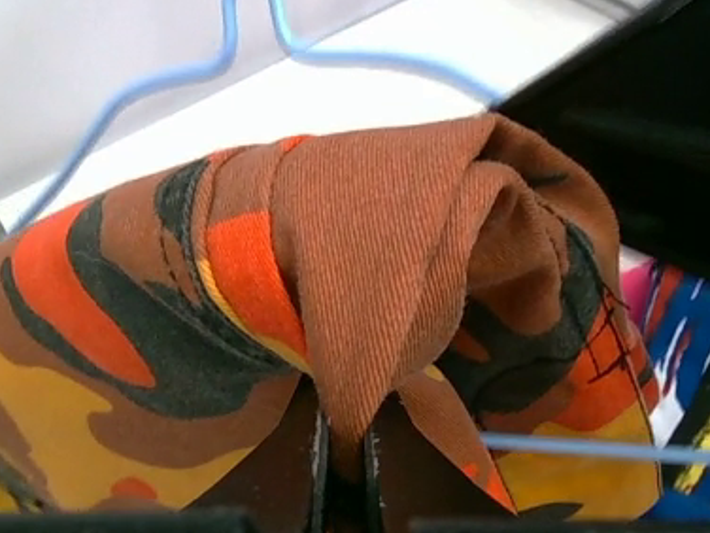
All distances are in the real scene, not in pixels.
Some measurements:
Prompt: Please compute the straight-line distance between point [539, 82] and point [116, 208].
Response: My estimate is 9.9 cm.

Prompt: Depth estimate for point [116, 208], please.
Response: Roughly 15.5 cm.

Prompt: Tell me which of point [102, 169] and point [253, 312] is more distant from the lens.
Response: Farther: point [102, 169]

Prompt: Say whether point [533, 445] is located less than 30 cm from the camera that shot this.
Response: yes

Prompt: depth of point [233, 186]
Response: It's about 13.5 cm away.

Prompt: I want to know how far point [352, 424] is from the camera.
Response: 10.7 cm from the camera.

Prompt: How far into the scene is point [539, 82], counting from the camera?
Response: It's roughly 17.3 cm from the lens.

